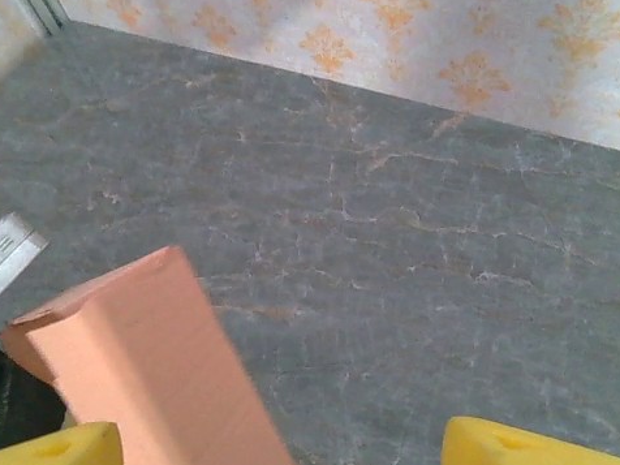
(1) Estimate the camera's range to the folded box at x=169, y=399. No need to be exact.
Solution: 13 cm
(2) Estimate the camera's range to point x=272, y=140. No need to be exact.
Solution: 49 cm
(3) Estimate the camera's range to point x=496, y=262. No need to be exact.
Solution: 39 cm
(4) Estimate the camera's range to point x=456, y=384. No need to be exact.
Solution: 34 cm
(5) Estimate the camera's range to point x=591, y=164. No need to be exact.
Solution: 42 cm
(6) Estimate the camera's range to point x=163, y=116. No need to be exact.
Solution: 54 cm
